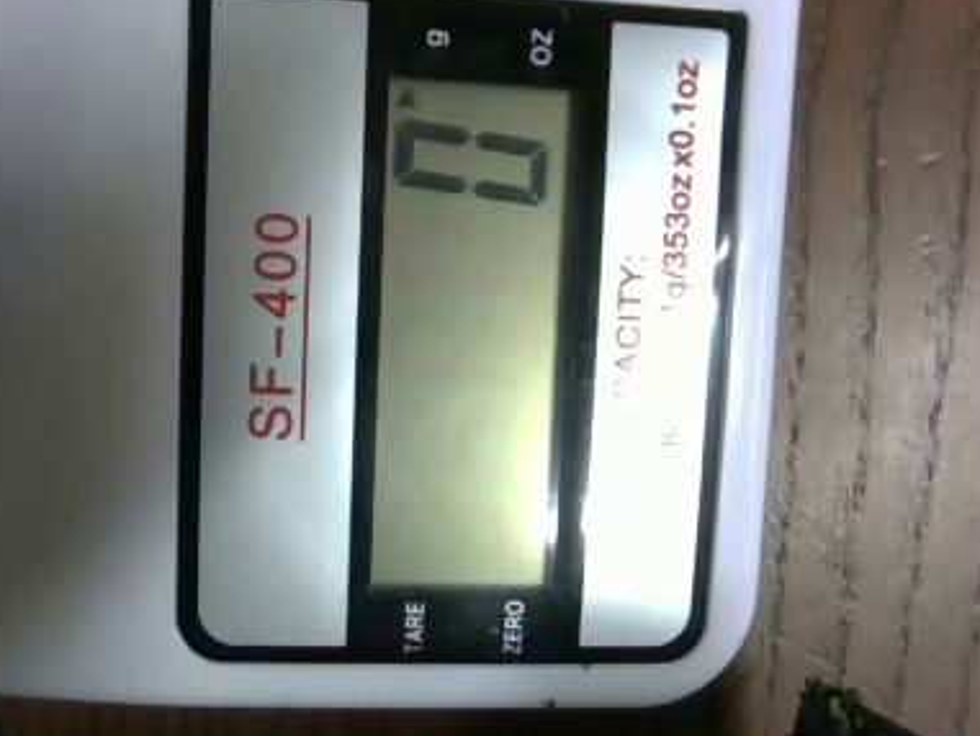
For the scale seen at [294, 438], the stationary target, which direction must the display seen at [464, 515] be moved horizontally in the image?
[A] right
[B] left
B
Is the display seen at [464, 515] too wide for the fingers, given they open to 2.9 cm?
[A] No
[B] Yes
A
